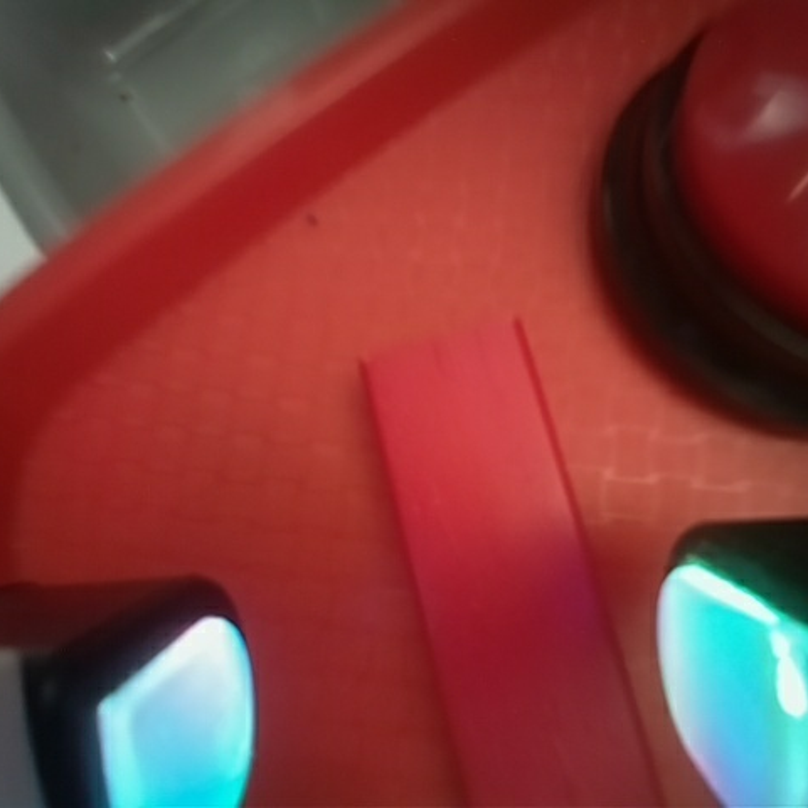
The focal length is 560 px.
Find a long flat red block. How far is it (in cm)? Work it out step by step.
Pixel: (489, 558)
Opposite edges: (421, 603), (585, 558)
Apparent size = √((585 - 421)² + (603 - 558)²) = 170 px
Real size ≈ 2.7 cm
Distance from the camera = focal length · real size / apparent size = 560 · 2.7 / 170 = 8.9 cm
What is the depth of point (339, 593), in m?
0.10
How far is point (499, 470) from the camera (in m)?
0.09
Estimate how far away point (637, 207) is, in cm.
10.2
